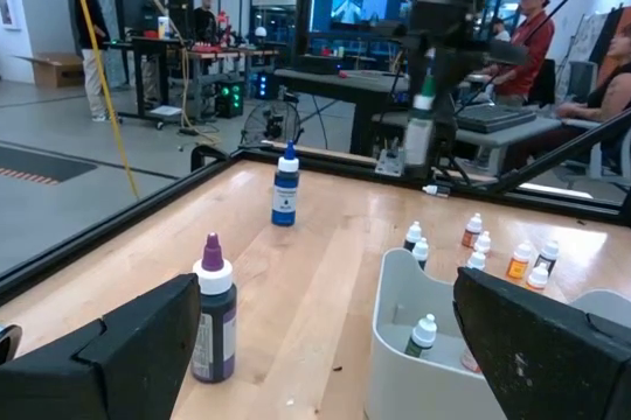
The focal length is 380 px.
Which side of the small bottle at 288,174 is the cap at 539,275 on in the image, left or right? right
Which vertical direction in the frame gets the small bottle at 288,174 over to the cap at 539,275? down
